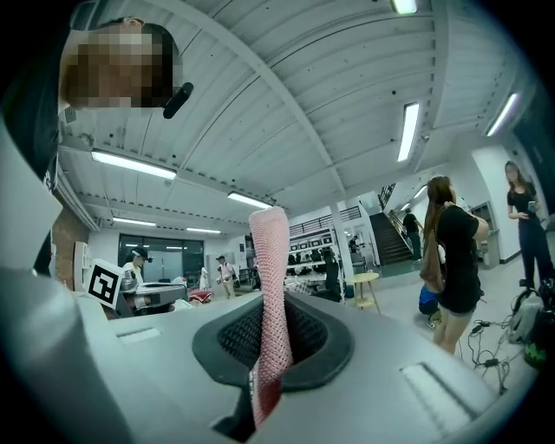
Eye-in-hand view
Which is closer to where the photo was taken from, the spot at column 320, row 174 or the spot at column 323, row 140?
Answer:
The spot at column 323, row 140 is closest.
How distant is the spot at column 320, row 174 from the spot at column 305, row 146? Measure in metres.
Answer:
I get 0.95 metres.
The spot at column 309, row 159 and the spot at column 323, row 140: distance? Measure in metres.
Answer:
Roughly 0.47 metres.
